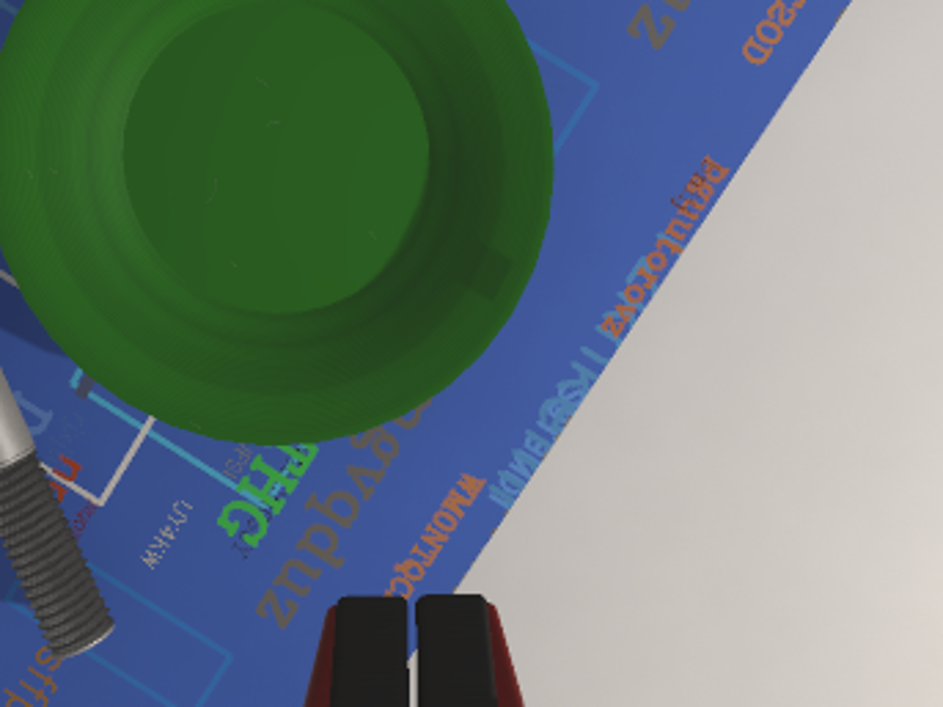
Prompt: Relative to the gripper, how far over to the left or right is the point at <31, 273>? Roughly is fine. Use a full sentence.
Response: The sideways correction needed to align the end effector with the point at <31, 273> is 0.10 metres left.

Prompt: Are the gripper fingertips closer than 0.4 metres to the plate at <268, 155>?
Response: Yes.

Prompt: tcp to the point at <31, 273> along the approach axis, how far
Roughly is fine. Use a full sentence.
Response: Along where the gripper points, the separation between its tips and the point at <31, 273> is 0.19 metres.

